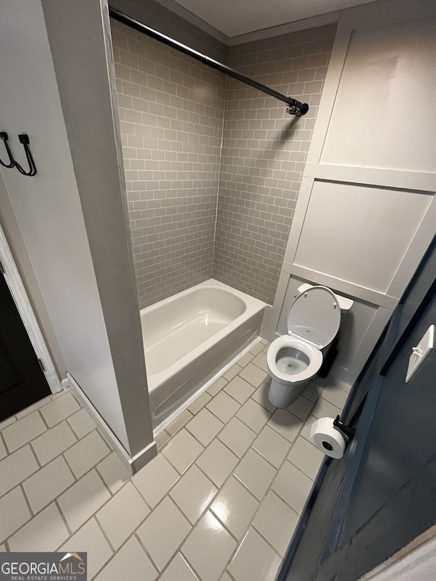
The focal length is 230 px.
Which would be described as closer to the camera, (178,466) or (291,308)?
(178,466)

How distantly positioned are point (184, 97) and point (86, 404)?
2.33 m

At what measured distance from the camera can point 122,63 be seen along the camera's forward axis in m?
1.38

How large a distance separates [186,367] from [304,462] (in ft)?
3.10

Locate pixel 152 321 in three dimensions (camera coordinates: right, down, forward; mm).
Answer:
(-636, 297, 2242)

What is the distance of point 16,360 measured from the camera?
149 centimetres

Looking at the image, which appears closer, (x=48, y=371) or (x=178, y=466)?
(x=178, y=466)

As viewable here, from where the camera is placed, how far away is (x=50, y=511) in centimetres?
118

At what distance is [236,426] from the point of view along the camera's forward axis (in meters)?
1.62

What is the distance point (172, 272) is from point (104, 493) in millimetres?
1668

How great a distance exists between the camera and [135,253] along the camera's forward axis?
75.3 inches

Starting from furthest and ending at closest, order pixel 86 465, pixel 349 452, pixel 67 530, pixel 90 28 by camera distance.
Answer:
1. pixel 86 465
2. pixel 67 530
3. pixel 349 452
4. pixel 90 28

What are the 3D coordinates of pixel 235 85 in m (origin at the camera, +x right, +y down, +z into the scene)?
(0.14, -1.66, 1.87)

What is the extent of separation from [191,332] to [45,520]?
5.17ft

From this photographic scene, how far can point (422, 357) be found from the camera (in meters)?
0.48

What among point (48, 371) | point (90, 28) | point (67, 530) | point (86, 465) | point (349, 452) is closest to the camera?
point (90, 28)

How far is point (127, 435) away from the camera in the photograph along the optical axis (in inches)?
47.1

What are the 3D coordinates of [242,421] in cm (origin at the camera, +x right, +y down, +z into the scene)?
(17, 94, 166)

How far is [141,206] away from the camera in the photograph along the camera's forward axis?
181 cm

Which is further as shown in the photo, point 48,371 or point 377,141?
point 48,371

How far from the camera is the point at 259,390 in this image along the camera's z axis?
6.19ft

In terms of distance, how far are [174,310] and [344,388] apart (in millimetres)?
1714

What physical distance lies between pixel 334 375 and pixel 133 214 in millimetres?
2137
